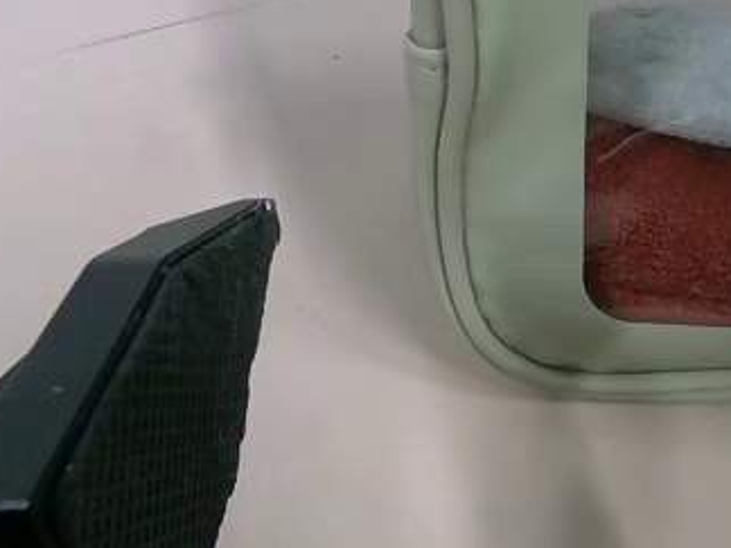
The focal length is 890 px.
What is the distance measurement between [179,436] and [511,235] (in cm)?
10.0

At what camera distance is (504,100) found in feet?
0.48

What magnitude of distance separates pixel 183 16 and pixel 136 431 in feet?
0.78

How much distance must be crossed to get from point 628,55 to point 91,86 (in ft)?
0.52

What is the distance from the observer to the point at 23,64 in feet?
0.90

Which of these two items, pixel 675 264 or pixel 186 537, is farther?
pixel 675 264

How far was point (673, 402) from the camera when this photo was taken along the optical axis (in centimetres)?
16.9

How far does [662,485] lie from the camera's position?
6.26 inches

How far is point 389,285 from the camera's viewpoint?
0.647ft

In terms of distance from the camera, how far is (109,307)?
75 millimetres

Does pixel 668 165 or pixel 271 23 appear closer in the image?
pixel 668 165

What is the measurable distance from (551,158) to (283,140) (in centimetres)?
10.2

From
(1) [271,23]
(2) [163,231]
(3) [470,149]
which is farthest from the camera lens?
(1) [271,23]

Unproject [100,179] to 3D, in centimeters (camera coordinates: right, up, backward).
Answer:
(-6.6, 2.5, -23.4)

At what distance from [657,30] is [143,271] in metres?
0.14

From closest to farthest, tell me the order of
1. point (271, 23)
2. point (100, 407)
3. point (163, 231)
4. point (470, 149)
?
1. point (100, 407)
2. point (163, 231)
3. point (470, 149)
4. point (271, 23)

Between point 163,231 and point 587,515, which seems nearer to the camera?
point 163,231

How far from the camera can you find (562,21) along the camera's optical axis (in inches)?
5.37

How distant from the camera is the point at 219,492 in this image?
0.09 meters

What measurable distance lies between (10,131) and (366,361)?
0.13 m

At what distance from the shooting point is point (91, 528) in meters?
0.07

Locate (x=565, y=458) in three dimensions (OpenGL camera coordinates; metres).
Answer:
(0.037, -0.034, -0.165)

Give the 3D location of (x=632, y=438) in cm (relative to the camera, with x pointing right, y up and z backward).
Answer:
(5.0, -3.1, -16.5)
